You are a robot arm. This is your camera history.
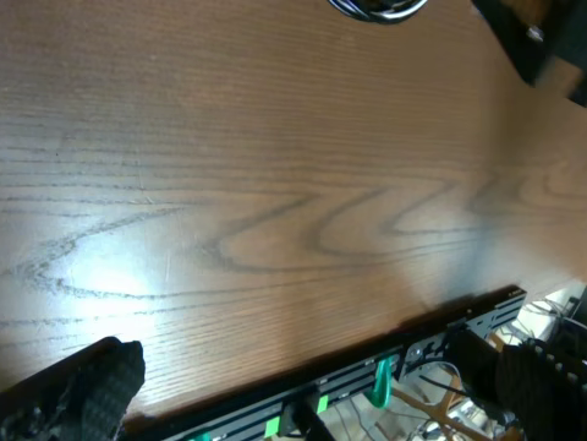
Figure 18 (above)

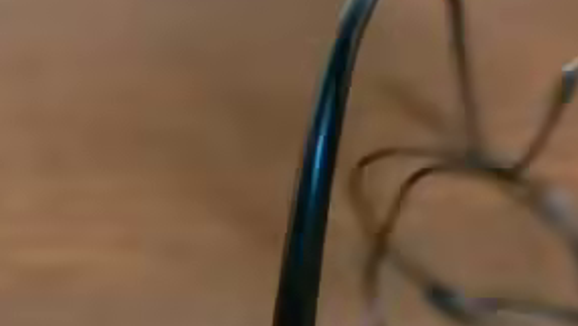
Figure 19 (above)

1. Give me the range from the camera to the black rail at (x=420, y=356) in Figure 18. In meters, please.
That's 0.521 metres.
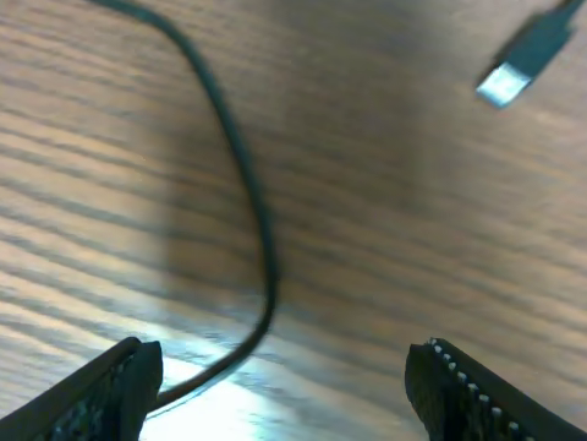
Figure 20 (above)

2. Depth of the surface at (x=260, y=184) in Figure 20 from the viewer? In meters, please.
Maybe 0.152 metres.
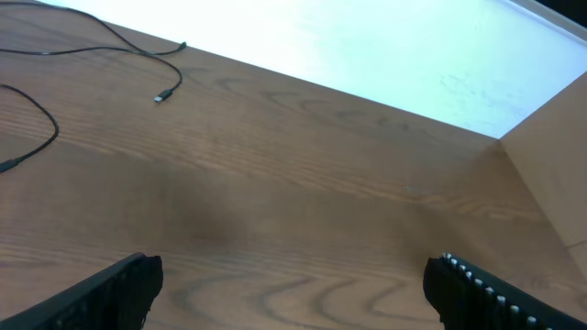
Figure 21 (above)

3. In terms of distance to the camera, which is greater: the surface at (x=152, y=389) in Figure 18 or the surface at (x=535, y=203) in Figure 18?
The surface at (x=535, y=203) in Figure 18 is more distant.
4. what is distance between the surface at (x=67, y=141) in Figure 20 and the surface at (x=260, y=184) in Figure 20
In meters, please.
Best guess: 0.074 metres.
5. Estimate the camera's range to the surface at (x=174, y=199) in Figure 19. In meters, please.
0.419 metres, roughly.
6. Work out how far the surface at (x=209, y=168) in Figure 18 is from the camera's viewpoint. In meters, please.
About 0.286 metres.
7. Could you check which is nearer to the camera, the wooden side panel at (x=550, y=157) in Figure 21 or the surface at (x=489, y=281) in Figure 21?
The surface at (x=489, y=281) in Figure 21 is the nearer one.
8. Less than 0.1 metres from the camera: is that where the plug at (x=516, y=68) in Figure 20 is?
no
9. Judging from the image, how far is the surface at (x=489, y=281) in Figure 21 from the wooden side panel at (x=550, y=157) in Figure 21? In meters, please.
It's about 1.115 metres.
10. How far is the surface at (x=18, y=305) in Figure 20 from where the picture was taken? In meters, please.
0.143 metres or so.
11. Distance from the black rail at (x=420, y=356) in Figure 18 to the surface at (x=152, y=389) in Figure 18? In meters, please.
It's about 0.342 metres.
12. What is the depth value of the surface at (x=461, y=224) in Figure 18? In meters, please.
Around 0.488 metres.
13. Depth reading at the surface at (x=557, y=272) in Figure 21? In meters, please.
It's roughly 0.756 metres from the lens.
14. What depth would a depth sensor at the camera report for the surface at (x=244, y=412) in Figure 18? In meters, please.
Roughly 0.388 metres from the viewpoint.
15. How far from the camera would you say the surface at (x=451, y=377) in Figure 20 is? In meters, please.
Around 0.083 metres.
